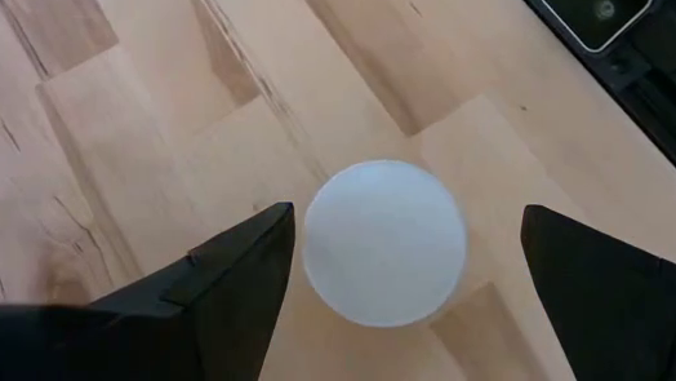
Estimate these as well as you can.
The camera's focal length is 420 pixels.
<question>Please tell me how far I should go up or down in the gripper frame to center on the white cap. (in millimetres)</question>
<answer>down: 4</answer>
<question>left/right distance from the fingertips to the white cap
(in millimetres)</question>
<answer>left: 8</answer>
